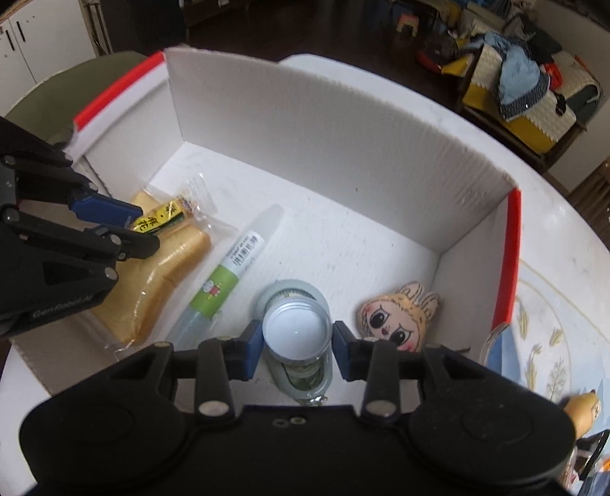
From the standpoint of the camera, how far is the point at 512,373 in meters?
0.20

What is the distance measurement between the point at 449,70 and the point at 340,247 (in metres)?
1.80

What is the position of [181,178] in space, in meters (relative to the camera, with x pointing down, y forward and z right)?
(-0.077, 0.241, -0.110)

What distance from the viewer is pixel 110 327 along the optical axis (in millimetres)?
162

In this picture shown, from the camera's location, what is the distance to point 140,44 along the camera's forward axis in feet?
4.08

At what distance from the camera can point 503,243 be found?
0.424ft

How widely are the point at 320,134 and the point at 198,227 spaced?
4.35 inches

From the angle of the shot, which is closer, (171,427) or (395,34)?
(171,427)

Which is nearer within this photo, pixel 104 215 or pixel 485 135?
pixel 104 215

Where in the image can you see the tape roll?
[282,291]

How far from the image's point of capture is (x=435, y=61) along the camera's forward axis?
5.266ft

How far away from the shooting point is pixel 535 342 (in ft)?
0.69

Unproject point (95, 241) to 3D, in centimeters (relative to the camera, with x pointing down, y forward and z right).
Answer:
(-0.9, 10.8, -9.6)

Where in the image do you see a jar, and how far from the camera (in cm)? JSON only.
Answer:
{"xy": [296, 332], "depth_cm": 15.1}

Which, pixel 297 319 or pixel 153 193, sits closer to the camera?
pixel 297 319

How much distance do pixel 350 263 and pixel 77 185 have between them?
19.9cm

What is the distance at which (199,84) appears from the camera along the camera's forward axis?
185 millimetres

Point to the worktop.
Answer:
(565,237)

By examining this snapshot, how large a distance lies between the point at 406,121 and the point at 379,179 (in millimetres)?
55

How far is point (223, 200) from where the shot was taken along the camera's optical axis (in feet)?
0.77
